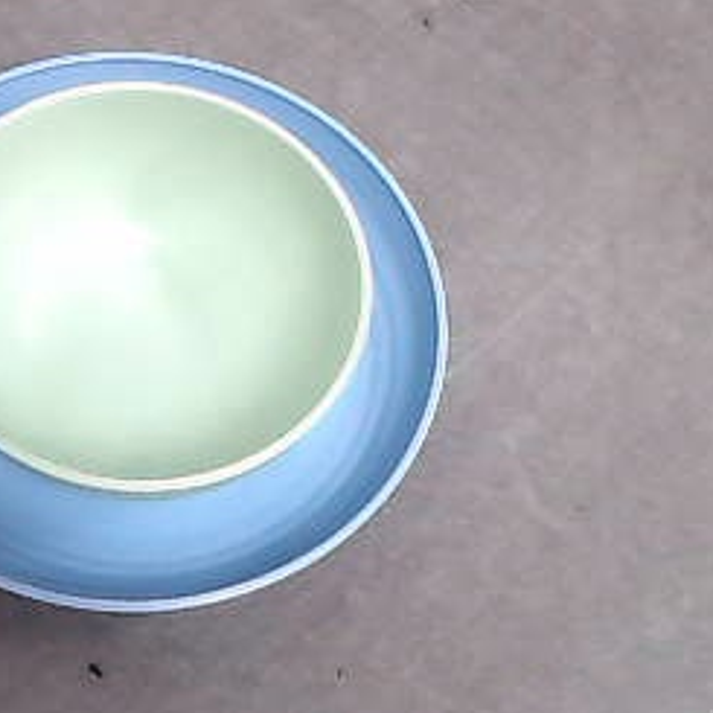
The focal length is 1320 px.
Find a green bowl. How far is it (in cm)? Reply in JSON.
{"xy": [135, 280], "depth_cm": 45.5}
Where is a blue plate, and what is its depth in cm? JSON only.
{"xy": [45, 536], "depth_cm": 39.7}
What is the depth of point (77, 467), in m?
0.413
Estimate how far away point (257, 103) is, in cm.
47.1
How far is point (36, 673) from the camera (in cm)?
40.6
